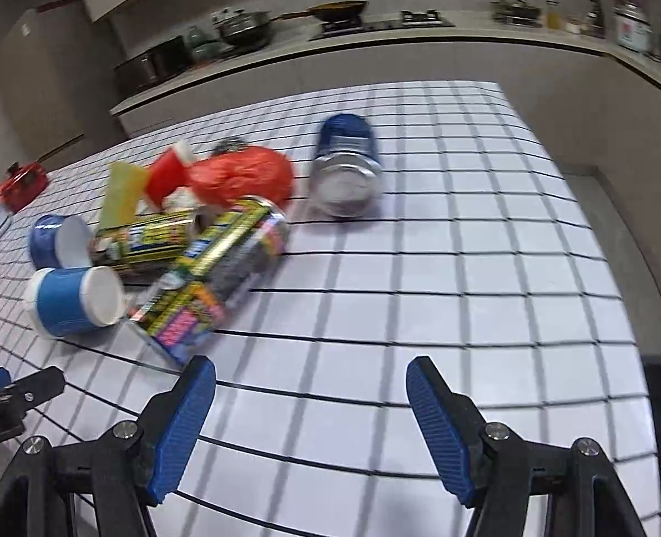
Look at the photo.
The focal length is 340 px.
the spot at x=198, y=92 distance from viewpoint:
64.2 in
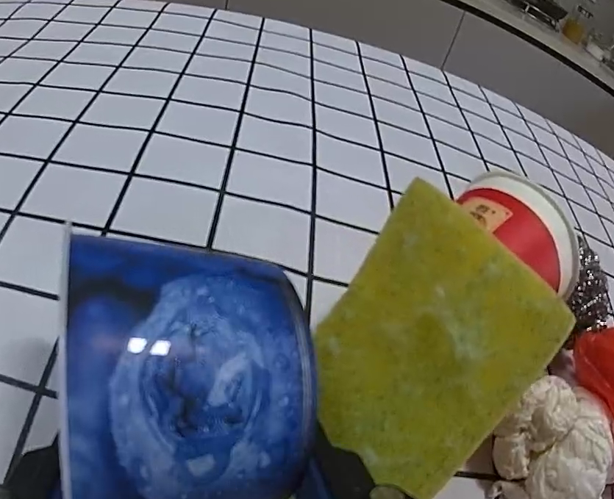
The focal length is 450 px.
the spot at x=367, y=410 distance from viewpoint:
4.5 in
